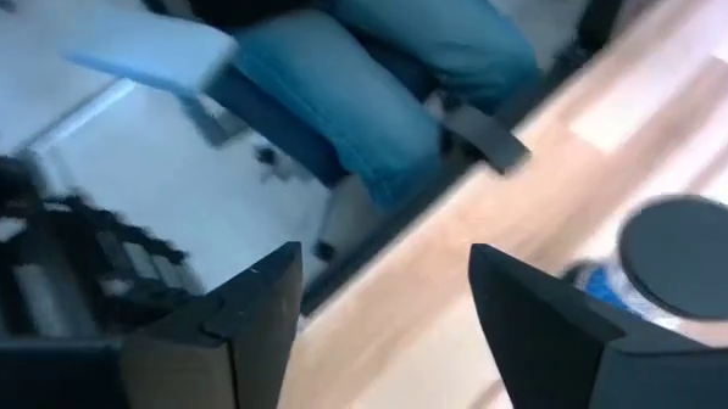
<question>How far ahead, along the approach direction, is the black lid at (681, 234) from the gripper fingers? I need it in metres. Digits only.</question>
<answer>0.032</answer>
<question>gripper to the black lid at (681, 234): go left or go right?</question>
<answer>right</answer>
